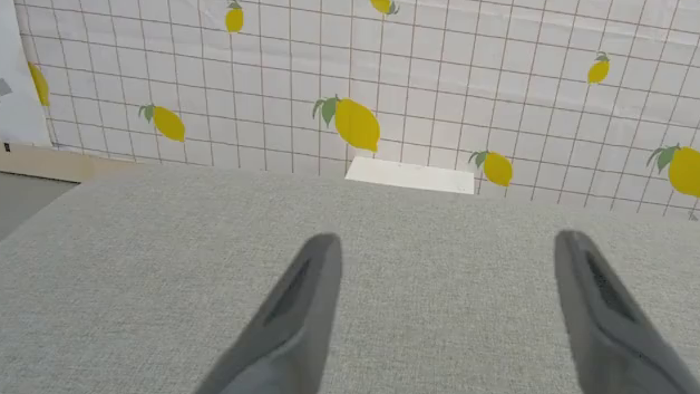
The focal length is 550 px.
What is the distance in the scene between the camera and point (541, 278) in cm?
33.8

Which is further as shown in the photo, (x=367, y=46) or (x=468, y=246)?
(x=367, y=46)

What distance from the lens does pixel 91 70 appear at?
1011 millimetres

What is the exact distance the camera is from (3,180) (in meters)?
1.161

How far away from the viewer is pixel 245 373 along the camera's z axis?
0.265 feet

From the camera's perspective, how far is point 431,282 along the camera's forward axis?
33.4 centimetres

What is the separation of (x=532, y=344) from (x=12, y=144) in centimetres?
113.3

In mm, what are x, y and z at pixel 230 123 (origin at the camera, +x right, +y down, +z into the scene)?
(-210, -131, 1008)

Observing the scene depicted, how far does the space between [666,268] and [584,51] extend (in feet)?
1.857

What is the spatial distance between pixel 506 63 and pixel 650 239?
524mm

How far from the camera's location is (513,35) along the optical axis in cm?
83.2

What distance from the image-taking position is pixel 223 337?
29.9 centimetres

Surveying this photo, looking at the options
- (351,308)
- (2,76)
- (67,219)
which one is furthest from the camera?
(2,76)

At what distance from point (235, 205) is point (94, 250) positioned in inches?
3.84

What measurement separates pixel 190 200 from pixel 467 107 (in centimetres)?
58.7

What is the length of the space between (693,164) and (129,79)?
0.993 m

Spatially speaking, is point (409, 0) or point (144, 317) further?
point (409, 0)

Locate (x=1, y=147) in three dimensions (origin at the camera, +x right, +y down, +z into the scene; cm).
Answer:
(-66.5, -9.4, 113.1)

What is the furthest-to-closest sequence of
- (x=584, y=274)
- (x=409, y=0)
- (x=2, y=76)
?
(x=2, y=76) > (x=409, y=0) > (x=584, y=274)

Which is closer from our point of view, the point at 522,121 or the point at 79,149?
the point at 522,121

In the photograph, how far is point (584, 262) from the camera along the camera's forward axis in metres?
0.091

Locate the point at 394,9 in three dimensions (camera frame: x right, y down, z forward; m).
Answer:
(0.070, -0.293, 0.852)

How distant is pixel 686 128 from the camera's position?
841 mm
